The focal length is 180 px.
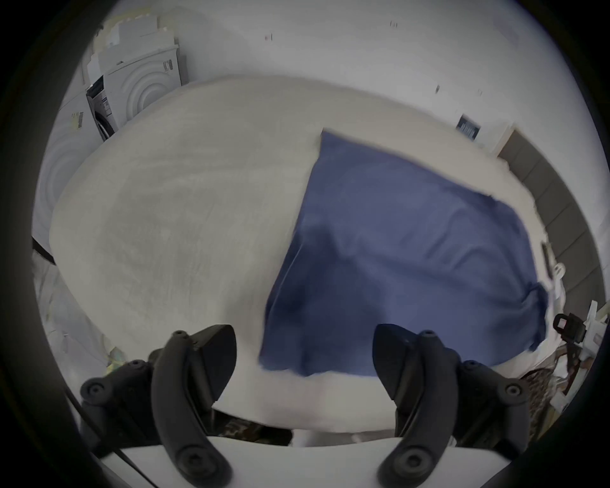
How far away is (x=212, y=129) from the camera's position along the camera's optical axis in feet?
0.94

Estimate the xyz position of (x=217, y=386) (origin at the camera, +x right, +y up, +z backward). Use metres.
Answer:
(-0.044, -0.072, -0.065)

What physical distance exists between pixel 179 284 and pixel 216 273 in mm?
43

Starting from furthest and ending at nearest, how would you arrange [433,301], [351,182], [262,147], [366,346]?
[262,147] → [351,182] → [433,301] → [366,346]

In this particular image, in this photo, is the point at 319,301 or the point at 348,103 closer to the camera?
the point at 319,301

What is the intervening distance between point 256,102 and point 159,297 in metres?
0.49

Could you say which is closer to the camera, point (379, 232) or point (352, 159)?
point (379, 232)

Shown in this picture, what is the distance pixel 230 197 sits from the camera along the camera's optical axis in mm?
202

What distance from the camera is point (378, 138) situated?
1.055 ft

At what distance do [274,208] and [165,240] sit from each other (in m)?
0.13

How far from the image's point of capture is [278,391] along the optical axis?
0.12 metres

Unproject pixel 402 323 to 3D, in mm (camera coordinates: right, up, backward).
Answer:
(96, -79, -152)

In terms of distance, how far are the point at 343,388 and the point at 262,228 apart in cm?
17.4

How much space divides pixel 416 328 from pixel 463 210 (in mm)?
262

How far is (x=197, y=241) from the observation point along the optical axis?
0.560ft

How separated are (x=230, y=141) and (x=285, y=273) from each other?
25.3 centimetres

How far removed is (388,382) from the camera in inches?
2.75

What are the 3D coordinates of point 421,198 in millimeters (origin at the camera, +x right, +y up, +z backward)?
(185, 73, -244)

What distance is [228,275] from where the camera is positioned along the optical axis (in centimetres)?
15.8

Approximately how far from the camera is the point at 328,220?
0.20 metres

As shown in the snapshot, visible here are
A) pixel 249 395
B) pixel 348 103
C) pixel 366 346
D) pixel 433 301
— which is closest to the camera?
pixel 249 395

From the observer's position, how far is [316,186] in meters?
0.22

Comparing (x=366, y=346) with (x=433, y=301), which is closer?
(x=366, y=346)
